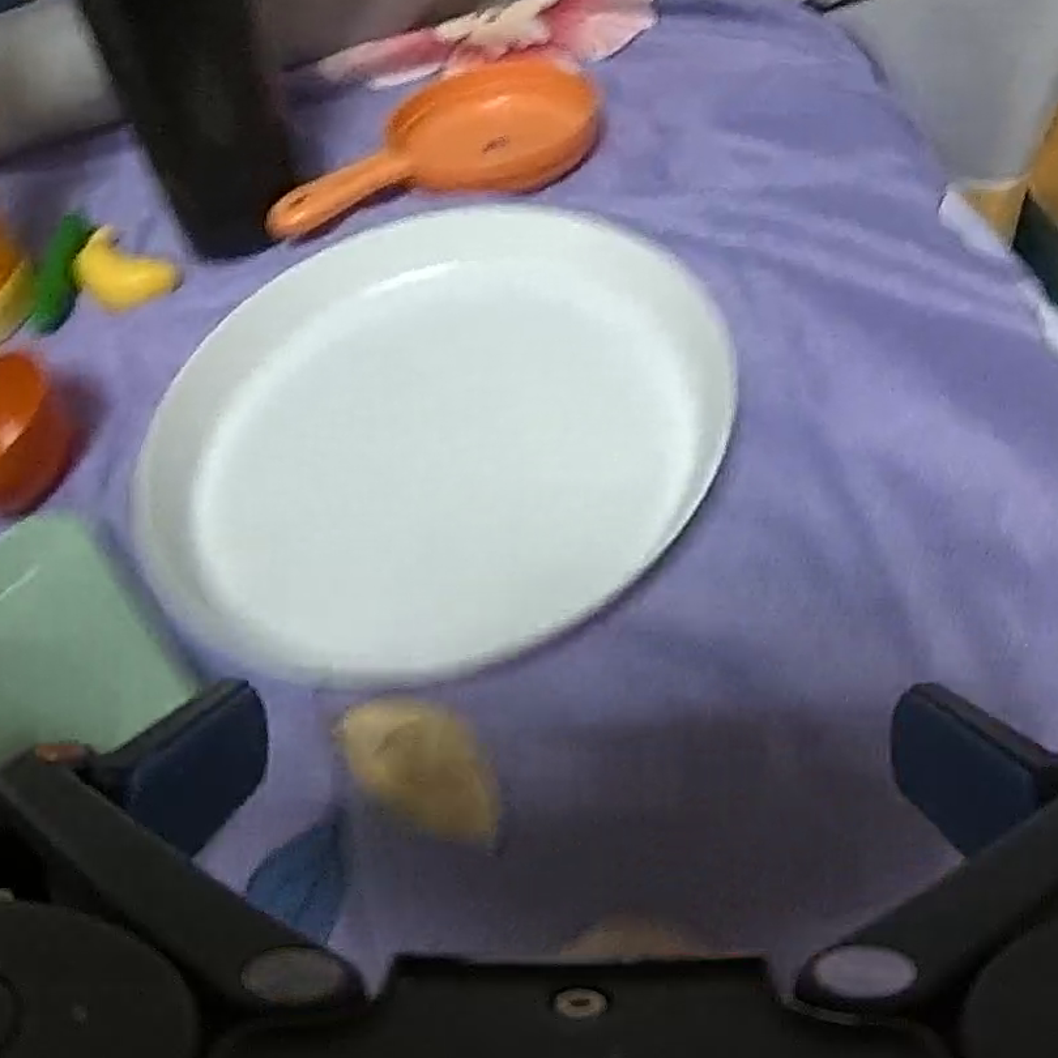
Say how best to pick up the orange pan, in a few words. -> Grip it by its handle.
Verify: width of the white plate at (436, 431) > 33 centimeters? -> No.
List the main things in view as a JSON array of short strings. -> ["white round dish", "orange toy pan", "dark upright object", "yellow toy item", "green toy item", "orange-red rounded object", "pale green object", "purple cloth", "black gripper"]
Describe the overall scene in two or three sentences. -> A gripper with two open jaws hovers over a surface covered with a purple cloth that has some printed patterns. A big round white dish lies in the middle, with an orange toy pan and a dark upright object behind it. Small yellow and green toy items, an orange-red rounded object and a pale green object are on the left.
